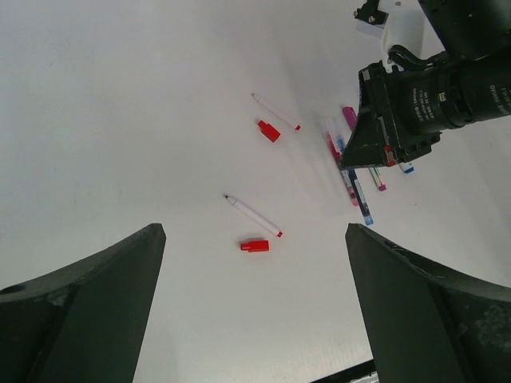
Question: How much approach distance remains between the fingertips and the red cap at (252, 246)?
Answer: 11.0 centimeters.

